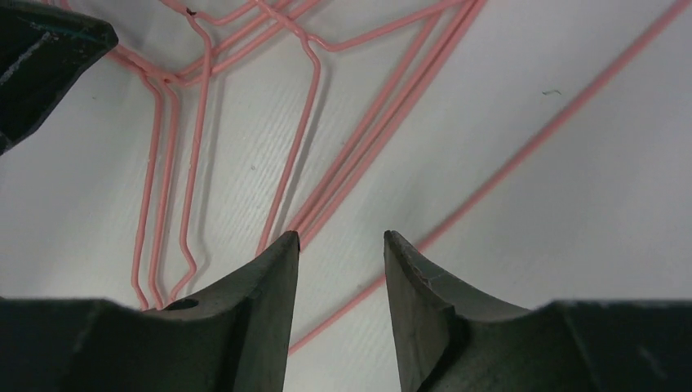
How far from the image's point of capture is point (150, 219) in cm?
23.9

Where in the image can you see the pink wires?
(300, 122)

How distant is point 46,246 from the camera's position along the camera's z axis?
25.4 cm

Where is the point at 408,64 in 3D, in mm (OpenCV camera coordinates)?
(37, -76, 203)

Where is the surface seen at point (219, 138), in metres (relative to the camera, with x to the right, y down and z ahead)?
(-0.079, -0.037, 0.225)

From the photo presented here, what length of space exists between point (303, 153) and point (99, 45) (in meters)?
0.12

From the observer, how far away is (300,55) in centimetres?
21.0

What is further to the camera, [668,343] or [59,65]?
[59,65]

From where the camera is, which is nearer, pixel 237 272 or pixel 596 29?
pixel 237 272

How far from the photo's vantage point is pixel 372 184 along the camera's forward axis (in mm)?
216

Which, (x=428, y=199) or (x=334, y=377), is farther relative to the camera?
(x=334, y=377)

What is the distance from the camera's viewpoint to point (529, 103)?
7.78 inches

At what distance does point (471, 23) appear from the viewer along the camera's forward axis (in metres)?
0.20

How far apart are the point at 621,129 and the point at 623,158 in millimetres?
16

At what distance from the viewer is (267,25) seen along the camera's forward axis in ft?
0.69

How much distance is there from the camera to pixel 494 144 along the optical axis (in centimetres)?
20.3

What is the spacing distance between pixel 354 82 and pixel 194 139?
10.5 cm

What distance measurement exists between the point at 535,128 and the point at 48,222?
33.0cm
